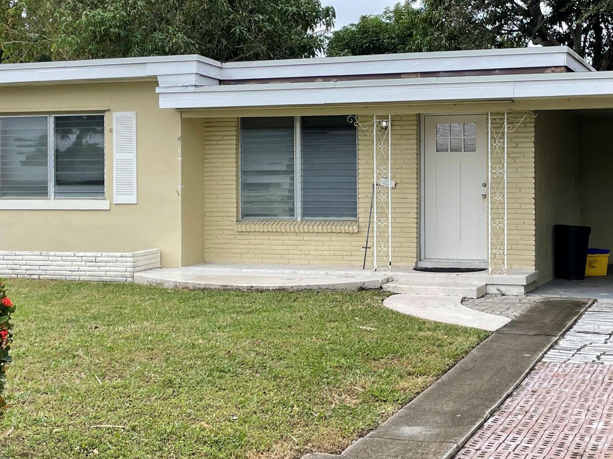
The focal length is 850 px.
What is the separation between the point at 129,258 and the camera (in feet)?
42.1

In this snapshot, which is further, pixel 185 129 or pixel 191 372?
pixel 185 129

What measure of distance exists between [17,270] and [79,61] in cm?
336

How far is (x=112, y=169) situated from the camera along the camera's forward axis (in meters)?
13.6

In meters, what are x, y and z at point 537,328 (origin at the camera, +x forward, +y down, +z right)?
(9.20, 1.08, 2.51)

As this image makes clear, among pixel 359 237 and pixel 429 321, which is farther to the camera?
pixel 359 237

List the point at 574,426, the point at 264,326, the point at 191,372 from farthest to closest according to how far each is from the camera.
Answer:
the point at 264,326
the point at 191,372
the point at 574,426

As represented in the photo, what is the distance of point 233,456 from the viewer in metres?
5.32

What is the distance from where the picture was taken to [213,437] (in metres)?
5.63

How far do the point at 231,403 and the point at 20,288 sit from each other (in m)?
6.81

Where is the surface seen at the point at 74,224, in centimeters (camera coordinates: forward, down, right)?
(1391, -9, -371)

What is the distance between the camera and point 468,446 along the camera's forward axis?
5534 mm

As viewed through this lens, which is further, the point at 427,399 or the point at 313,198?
the point at 313,198

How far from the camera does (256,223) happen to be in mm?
13652

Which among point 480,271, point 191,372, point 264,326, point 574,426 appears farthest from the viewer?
point 480,271

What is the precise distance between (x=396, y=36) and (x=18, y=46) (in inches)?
547

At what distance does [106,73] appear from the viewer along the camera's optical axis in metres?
13.1

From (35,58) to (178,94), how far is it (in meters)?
15.3

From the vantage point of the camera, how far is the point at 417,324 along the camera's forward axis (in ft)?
30.5

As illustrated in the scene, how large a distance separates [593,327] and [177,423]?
5232 mm

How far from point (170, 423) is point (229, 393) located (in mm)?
807

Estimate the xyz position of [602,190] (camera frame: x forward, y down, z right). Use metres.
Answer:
(15.41, -0.71, 5.47)

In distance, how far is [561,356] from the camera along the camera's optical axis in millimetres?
7939
